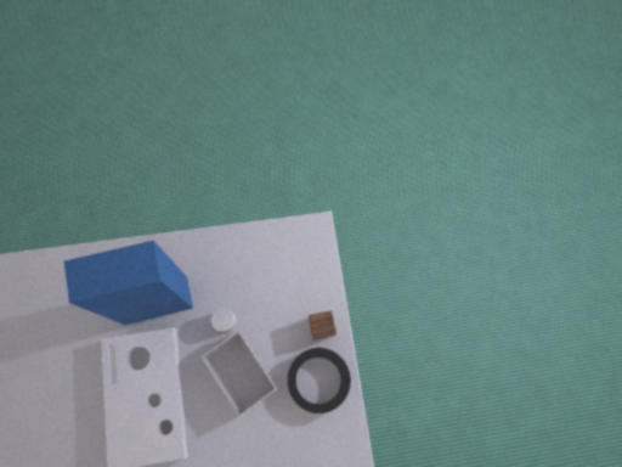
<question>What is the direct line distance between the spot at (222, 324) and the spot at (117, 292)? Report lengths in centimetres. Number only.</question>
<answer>23</answer>
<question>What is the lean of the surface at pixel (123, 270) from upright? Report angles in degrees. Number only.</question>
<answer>90</answer>
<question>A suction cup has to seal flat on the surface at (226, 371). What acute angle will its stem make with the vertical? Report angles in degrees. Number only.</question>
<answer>0</answer>
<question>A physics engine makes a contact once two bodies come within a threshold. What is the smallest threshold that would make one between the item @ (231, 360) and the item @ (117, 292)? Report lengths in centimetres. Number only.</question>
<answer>8</answer>
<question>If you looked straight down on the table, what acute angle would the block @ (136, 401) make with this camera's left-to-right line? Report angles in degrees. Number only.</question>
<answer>81</answer>
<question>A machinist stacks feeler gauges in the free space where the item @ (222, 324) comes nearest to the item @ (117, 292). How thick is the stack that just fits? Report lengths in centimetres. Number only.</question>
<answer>4</answer>
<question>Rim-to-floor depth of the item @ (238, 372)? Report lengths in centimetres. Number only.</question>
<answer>3</answer>
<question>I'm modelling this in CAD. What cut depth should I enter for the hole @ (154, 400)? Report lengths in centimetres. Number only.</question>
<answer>2</answer>
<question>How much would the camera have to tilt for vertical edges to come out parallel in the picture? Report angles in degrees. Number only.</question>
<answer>73</answer>
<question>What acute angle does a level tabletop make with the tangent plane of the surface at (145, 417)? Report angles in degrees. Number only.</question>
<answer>0</answer>
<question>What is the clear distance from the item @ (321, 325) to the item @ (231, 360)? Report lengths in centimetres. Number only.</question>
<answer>10</answer>
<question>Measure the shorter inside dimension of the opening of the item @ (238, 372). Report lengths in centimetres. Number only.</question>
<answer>7</answer>
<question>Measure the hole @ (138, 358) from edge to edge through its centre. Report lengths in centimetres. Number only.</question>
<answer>4</answer>
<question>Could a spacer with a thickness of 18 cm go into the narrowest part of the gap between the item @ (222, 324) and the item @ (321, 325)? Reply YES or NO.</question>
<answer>NO</answer>
